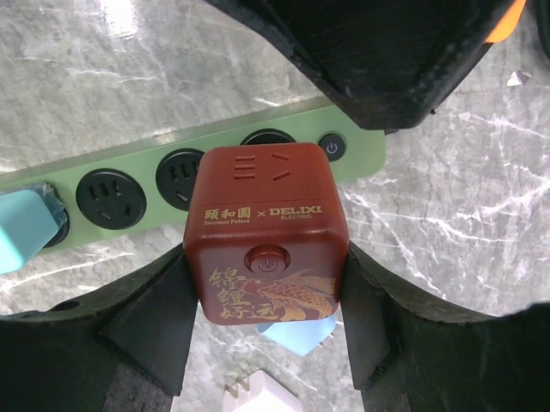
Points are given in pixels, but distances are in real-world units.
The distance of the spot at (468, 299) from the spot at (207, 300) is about 9.9 inches.
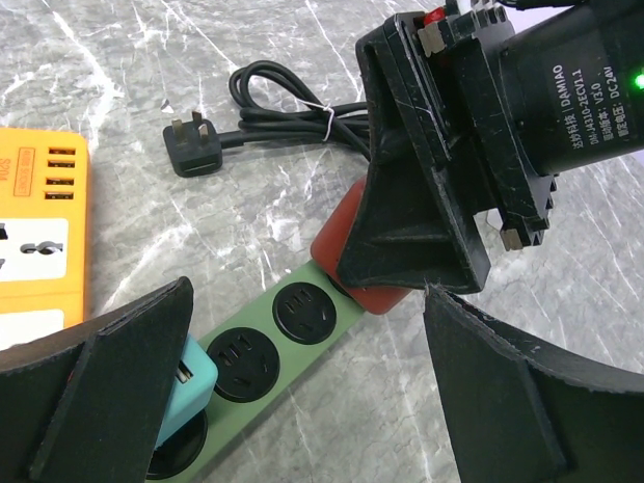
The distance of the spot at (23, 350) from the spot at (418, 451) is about 8.5 inches.
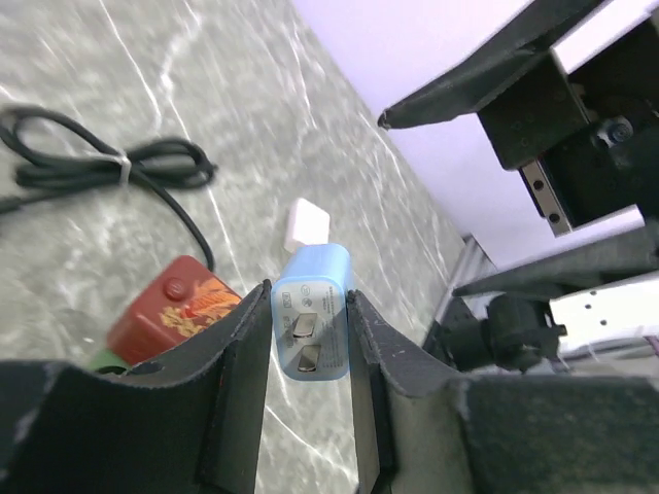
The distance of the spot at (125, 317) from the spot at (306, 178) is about 13.1 inches.
